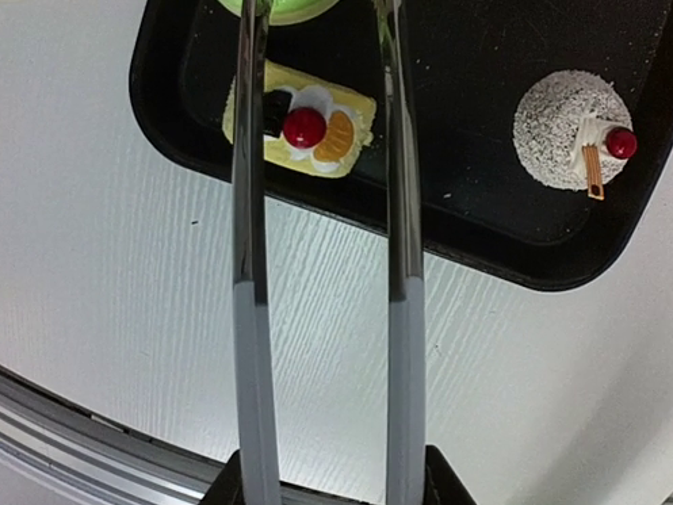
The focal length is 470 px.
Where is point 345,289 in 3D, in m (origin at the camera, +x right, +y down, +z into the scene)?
(0.005, 0.019, 0.237)

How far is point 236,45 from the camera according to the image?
0.194 m

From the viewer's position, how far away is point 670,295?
22.3 cm

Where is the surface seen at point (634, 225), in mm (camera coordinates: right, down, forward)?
(139, -11, 186)

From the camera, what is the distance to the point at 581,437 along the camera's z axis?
268 millimetres

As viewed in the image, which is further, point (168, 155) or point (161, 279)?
point (161, 279)

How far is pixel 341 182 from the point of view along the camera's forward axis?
8.20 inches

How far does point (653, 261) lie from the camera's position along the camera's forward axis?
21.7 centimetres

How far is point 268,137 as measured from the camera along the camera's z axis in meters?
0.160

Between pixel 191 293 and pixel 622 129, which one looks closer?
pixel 622 129

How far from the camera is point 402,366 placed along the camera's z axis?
78 mm

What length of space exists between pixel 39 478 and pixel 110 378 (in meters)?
0.165

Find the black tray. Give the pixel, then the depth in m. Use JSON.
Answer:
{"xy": [485, 3], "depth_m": 0.178}

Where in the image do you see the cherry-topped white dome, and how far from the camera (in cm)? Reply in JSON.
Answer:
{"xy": [576, 132], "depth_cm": 16.8}

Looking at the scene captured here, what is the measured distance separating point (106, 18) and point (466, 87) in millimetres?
179

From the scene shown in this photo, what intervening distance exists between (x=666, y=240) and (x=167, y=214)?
0.270m

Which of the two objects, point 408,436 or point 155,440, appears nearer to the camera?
point 408,436

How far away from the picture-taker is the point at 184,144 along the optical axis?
19.6 centimetres

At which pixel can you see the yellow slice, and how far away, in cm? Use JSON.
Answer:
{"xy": [299, 121], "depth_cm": 14.9}

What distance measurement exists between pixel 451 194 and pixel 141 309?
0.183 metres
